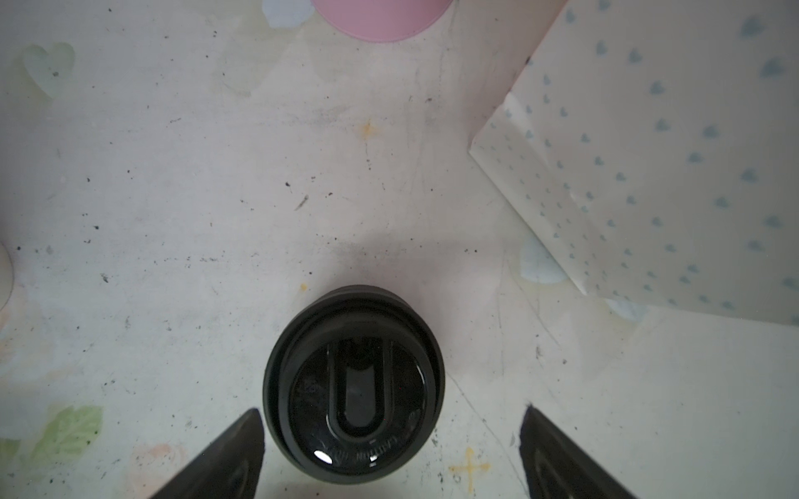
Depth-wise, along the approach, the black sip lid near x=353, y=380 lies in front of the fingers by 3 cm.
